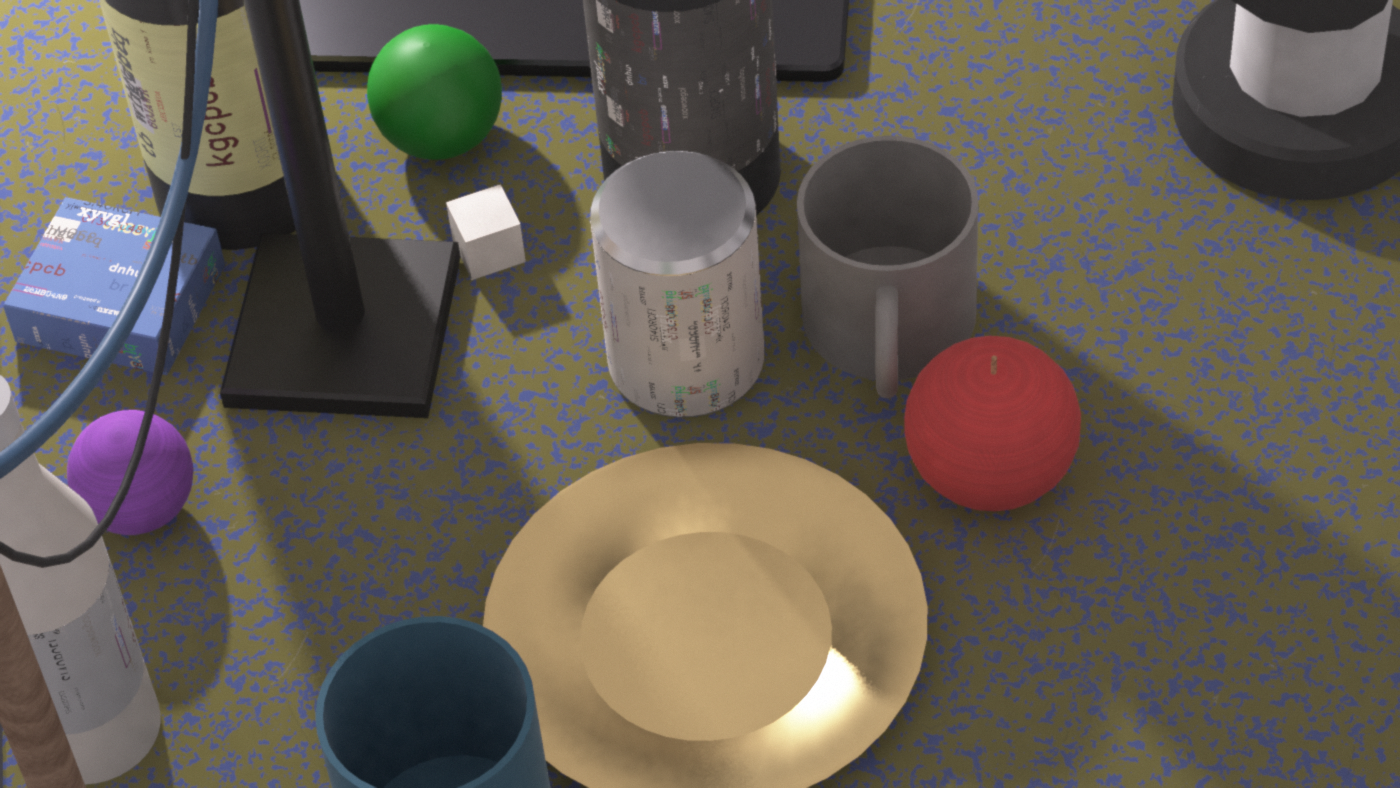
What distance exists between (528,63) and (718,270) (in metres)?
0.259

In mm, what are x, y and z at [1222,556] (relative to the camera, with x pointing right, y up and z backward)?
(233, -72, -1446)

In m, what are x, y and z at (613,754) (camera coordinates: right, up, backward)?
(-0.037, -0.154, -1.386)

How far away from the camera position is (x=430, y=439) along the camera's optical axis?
1.512m

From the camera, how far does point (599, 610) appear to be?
1442 millimetres

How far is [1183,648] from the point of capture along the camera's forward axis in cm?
141.7

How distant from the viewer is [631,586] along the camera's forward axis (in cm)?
144.9

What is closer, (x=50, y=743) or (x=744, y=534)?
(x=50, y=743)

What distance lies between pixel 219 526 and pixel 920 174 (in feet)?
1.195

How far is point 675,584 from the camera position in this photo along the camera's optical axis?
1448 millimetres

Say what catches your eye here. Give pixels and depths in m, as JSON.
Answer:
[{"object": "box", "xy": [100, 279], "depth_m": 1.547}, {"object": "cube", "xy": [486, 232], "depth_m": 1.553}]

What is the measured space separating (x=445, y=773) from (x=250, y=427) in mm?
221

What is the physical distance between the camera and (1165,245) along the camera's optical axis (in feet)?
5.123

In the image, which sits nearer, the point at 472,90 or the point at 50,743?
the point at 50,743

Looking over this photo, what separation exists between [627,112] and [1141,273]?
0.846 ft

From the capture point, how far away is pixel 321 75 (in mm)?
1664

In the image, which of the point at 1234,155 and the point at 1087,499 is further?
the point at 1234,155

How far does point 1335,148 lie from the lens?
1548 millimetres
